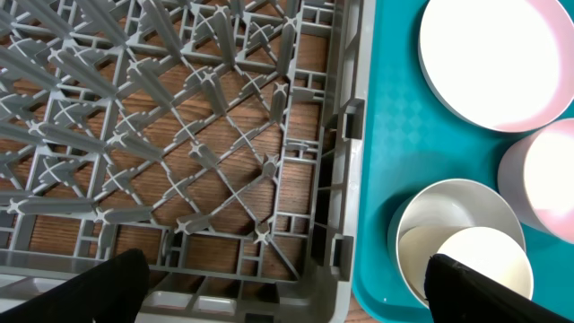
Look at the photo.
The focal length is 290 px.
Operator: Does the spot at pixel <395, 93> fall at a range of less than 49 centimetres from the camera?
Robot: Yes.
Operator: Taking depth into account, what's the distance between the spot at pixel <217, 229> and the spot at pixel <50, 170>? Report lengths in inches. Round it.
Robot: Estimated: 6 inches.
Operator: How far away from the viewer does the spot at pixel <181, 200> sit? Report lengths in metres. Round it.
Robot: It's 0.27 metres away.
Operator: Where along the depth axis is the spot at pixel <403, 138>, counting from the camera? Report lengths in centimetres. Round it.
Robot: 31 centimetres from the camera.
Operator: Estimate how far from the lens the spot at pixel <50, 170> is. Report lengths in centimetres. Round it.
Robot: Somewhere near 25 centimetres.
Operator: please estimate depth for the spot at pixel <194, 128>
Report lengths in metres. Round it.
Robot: 0.27 metres.
